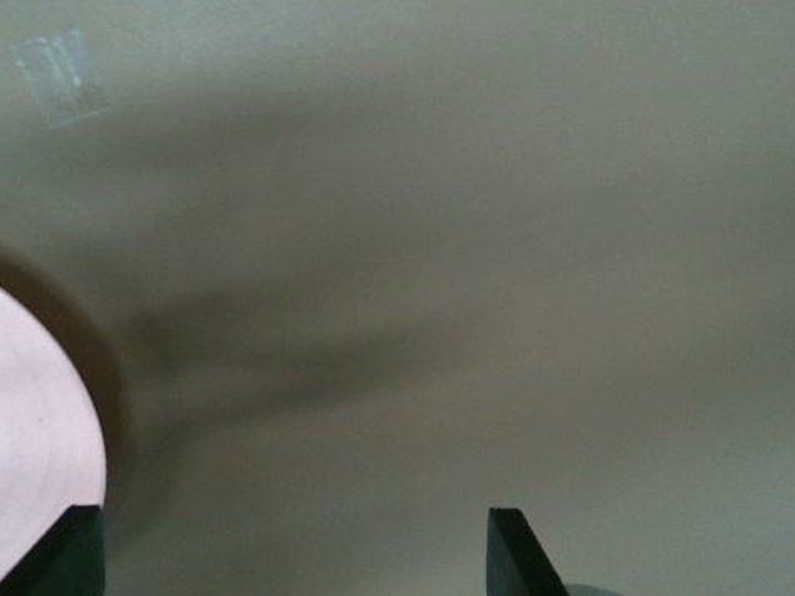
Do we move right or left to line up with the small pale scrap located at <56, 62>?
=> left
What is the depth value of the small pale scrap located at <56, 62> in cm? Number only.
=> 23.2
